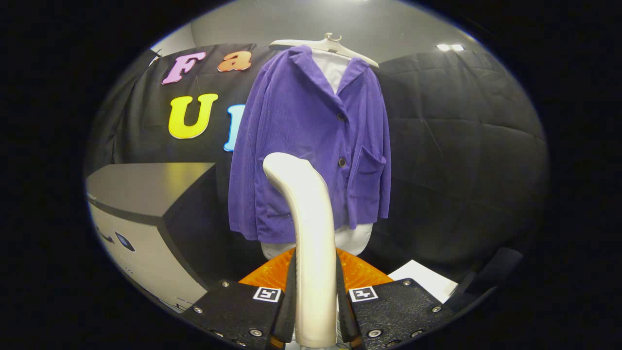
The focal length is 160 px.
Question: So is the purple corduroy jacket at (x=311, y=140) further from the camera than 20 centimetres, would you say? Yes or no?
Answer: Yes.

Question: Quick one: depth of the white shirt at (x=335, y=71)? No need to be exact. Spell it out.
Answer: Thirty-three centimetres.

Question: the depth at the point at (x=409, y=222)? No need to be exact. Spell it out.
Answer: Seventy-four centimetres.

Question: Where along the depth axis is the point at (x=391, y=220), counting from the camera? No need to be exact. Spell it out.
Answer: Eighty-four centimetres.

Question: So is the point at (x=443, y=214) further from the camera than 100 centimetres, would you say? Yes or no?
Answer: No.

Question: Could you estimate how far the point at (x=293, y=240) is from the camera? No need to be exact. Spell it out.
Answer: Thirty-five centimetres.

